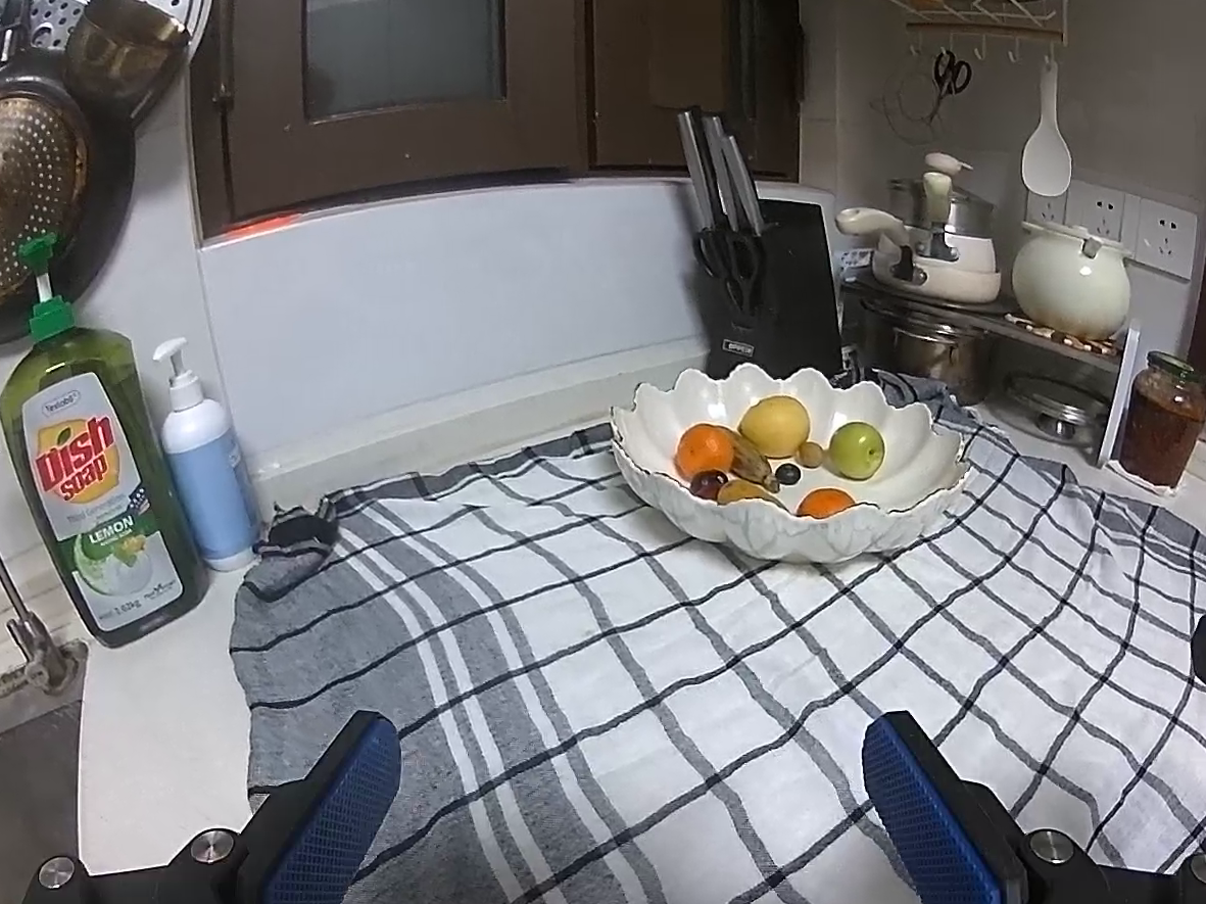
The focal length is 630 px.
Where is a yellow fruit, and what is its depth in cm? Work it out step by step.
Pixel: (774, 426)
Edge pixels: (755, 404), (801, 447)
Span in the image = √((801 - 755)² + (447 - 404)²) = 63 px
Physical span ≈ 5.5 cm
Depth = focal length · physical span / span in the image = 630 · 5.5 / 63 = 55.0 cm
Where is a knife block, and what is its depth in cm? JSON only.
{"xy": [767, 291], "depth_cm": 59.9}
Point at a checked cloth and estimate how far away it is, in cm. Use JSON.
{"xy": [639, 720], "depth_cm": 31.9}
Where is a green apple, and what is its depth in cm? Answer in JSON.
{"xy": [859, 449], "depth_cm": 50.5}
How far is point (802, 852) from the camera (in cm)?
24.9
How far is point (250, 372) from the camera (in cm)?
44.4
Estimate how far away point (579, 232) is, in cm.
56.9
